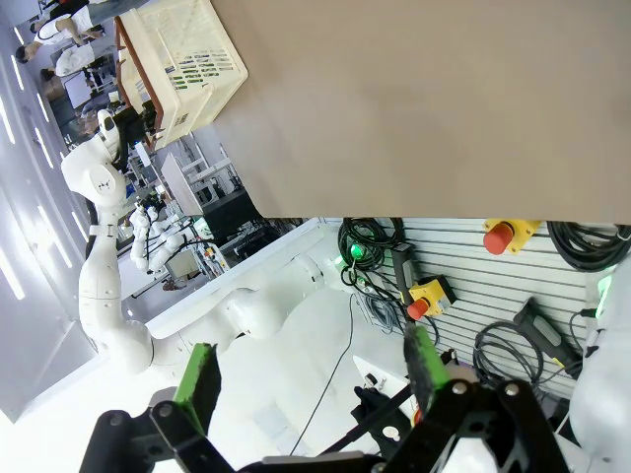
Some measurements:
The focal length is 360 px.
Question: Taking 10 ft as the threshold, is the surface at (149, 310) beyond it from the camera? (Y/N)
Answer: Y

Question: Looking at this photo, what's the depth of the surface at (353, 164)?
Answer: Around 2 ft

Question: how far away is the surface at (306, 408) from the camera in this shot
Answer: Around 7 ft

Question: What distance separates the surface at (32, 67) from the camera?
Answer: Around 18 ft

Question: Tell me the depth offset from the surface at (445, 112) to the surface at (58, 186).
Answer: Around 16 ft

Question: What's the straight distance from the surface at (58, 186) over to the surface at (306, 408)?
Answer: Around 20 ft

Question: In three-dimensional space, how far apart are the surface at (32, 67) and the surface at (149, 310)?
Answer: Around 20 ft

